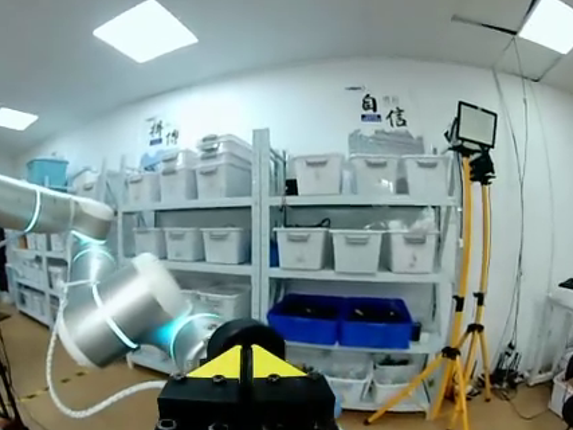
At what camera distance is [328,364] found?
67.86 inches

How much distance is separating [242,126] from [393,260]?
5.321ft

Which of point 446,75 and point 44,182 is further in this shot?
point 44,182

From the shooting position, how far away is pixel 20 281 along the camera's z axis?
8.023 feet

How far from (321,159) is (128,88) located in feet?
7.17

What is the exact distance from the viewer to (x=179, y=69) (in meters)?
2.21

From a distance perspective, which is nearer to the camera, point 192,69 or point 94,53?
point 94,53

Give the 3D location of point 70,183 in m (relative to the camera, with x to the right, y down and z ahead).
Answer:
(-2.602, -0.468, 2.719)

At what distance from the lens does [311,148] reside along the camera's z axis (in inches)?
85.31

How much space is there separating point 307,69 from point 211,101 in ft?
3.02

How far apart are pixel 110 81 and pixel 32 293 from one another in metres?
2.76

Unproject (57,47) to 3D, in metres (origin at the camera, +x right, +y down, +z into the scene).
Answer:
(-1.712, -1.419, 1.385)

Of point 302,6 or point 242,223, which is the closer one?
point 302,6

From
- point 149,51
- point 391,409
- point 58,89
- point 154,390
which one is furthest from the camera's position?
point 58,89

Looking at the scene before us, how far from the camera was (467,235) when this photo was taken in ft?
4.14

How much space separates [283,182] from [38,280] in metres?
3.09

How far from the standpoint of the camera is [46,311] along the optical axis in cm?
228.7

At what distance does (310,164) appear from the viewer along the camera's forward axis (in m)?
1.59

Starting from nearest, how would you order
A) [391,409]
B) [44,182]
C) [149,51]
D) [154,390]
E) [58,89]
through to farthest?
[391,409], [154,390], [149,51], [58,89], [44,182]

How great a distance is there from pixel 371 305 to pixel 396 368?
49.0 cm

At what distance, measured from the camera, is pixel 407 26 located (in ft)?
5.23

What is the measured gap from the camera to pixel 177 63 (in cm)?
211.3

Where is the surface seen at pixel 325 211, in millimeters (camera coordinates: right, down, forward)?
(279, -27, 2026)
